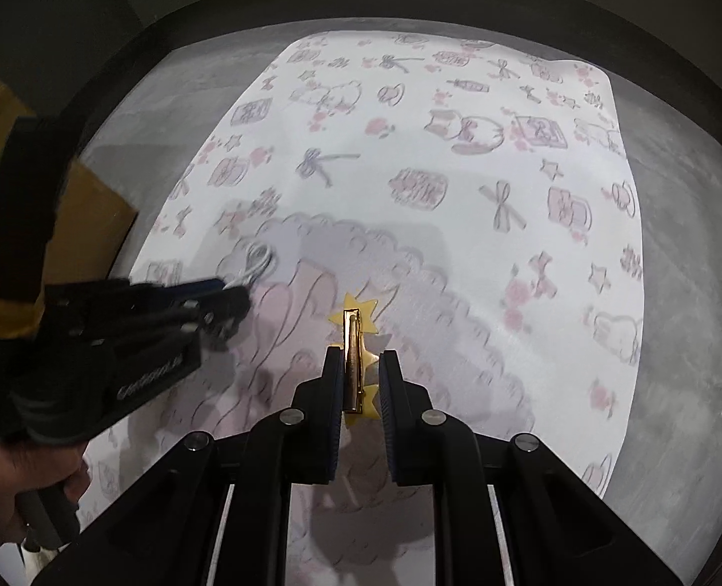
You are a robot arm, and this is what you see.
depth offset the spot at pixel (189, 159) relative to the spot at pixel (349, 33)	-4.0 cm
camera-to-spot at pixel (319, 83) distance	27.0 cm
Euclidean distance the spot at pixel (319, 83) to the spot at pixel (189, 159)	16.0 cm
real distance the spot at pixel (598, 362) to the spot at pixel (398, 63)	33.7 cm
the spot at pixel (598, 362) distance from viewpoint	15.4 cm
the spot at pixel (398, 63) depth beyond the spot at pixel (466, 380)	9.7 cm
